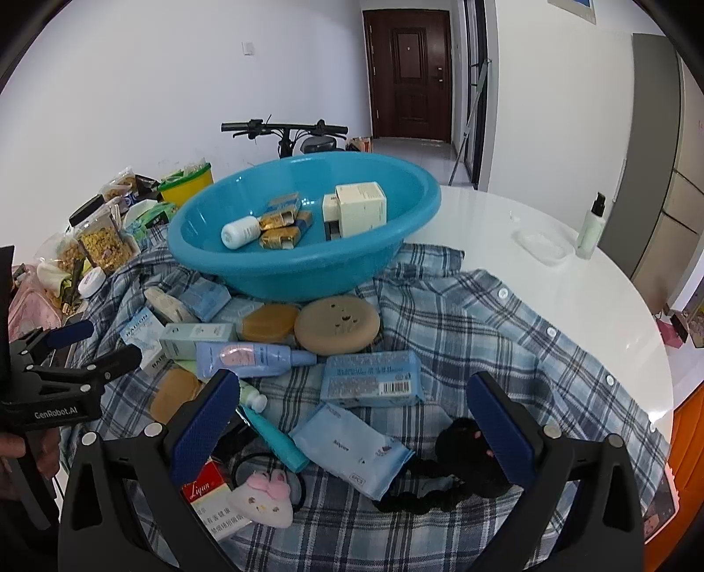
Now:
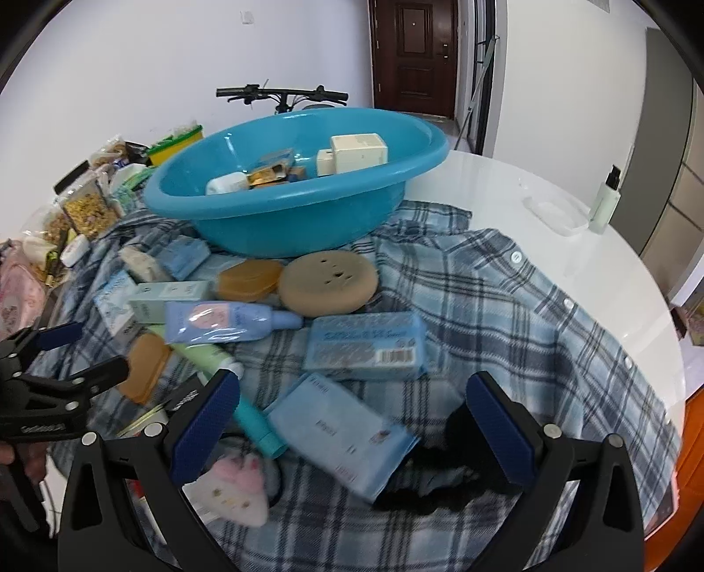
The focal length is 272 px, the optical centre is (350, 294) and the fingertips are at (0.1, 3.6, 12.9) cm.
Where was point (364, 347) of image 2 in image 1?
[369, 381]
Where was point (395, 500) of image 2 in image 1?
[397, 501]
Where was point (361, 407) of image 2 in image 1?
[369, 428]
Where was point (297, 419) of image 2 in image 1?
[316, 439]
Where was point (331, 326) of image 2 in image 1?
[341, 363]
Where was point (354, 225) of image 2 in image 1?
[359, 274]
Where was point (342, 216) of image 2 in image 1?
[348, 267]
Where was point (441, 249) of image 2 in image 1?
[435, 291]
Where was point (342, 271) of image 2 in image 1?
[350, 315]
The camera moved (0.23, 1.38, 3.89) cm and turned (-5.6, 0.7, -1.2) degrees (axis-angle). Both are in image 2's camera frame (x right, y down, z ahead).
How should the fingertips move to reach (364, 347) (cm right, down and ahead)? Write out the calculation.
In image 1: (369, 381)
Lens distortion: small
Without the rotation = (369, 381) rotated by (5.6, -0.7, 1.2) degrees = (364, 353)
Disparity in y = 353 − 347 = 6 px, too small to triangulate
Estimated depth ≈ 16.8 cm
Right of the camera = (x − centre x) × depth ÷ focal length = (364 − 350) × 16.8 ÷ 272 = 0.9 cm
Down from the camera = (y − centre y) × depth ÷ focal length = (347 − 294) × 16.8 ÷ 272 = 3.3 cm
From the fingertips = (right, down, depth) − fingertips = (0.9, 3.3, 16.8) − (0.1, 3.6, 12.9) = (0.8, -0.3, 3.9) cm
Would the fingertips close on that exact spot? no
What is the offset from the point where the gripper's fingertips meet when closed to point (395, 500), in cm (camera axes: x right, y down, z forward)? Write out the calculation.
In image 1: (397, 501)
Lens distortion: too large to triangulate
Estimated depth ≈ 11.3 cm
Right of the camera ≈ 2.4 cm
Down from the camera ≈ 11.1 cm
From the fingertips = (right, down, depth) − fingertips = (2.4, 11.1, 11.3) − (0.1, 3.6, 12.9) = (2.3, 7.5, -1.6) cm
Would the fingertips close on that exact spot? no
